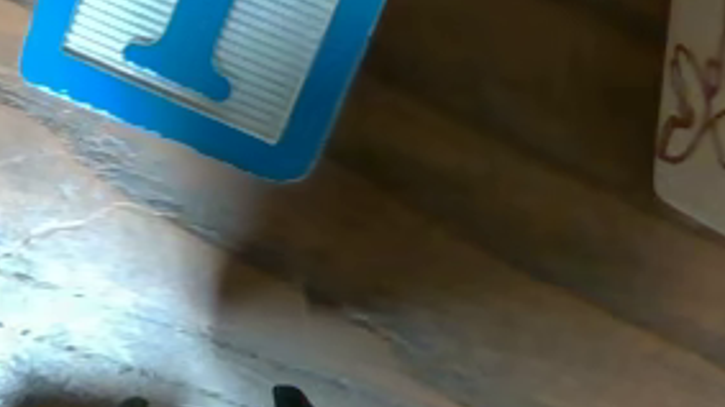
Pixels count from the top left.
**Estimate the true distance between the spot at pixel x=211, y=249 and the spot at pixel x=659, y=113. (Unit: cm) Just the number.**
5.8

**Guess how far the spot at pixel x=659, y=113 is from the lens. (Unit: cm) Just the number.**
11.0

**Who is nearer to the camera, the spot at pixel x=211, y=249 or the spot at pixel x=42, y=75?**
spot at pixel x=42, y=75

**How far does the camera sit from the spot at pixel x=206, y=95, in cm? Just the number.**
7.6

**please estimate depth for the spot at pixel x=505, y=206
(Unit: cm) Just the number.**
11.2

